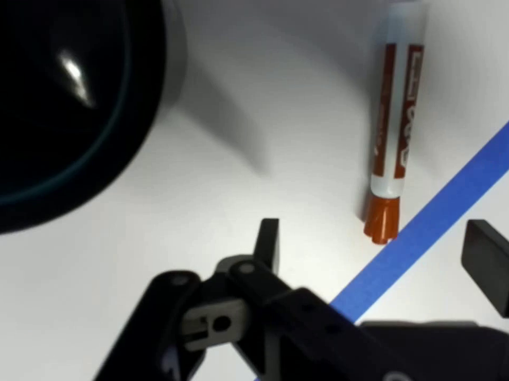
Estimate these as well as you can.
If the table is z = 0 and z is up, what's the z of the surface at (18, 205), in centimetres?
8.7

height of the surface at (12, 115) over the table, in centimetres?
2.0

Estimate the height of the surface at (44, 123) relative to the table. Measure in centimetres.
1.7

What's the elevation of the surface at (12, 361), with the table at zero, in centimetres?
0.0

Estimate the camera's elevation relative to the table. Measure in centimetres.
19.0

